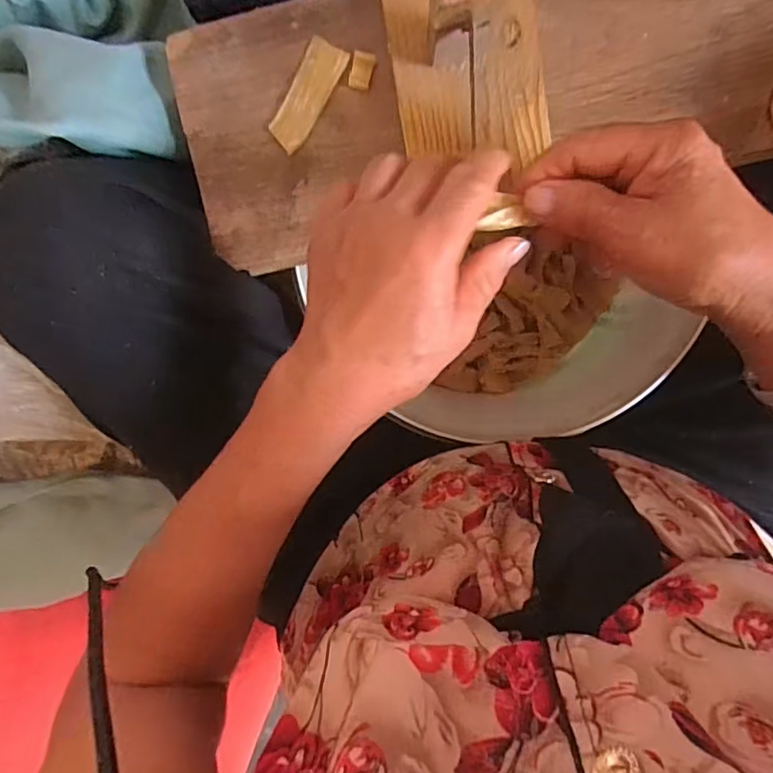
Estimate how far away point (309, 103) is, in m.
0.368
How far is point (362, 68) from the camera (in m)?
0.360
